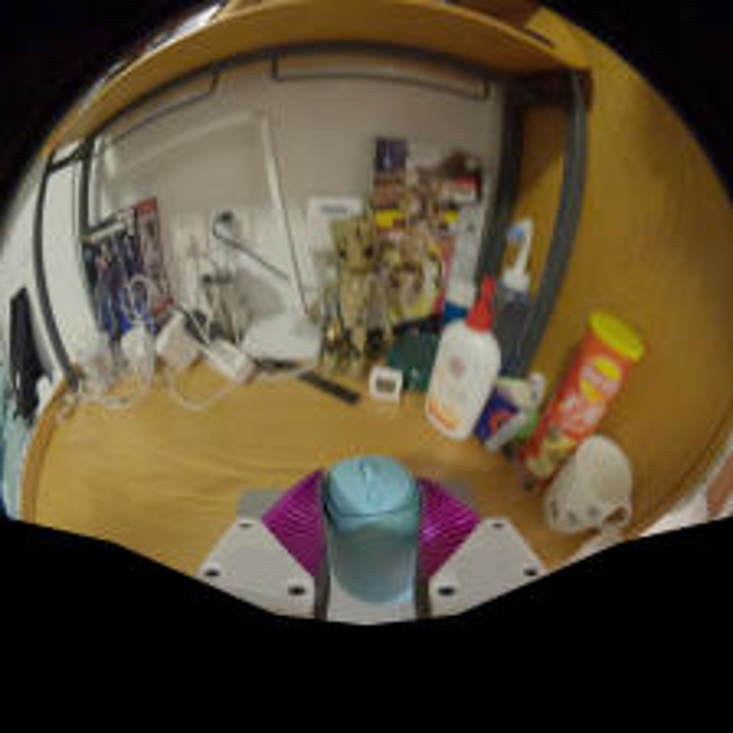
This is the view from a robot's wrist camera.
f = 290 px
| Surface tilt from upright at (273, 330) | 87° |
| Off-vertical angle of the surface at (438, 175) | 1° |
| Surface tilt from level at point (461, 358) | 86° |
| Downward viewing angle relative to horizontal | 38° |
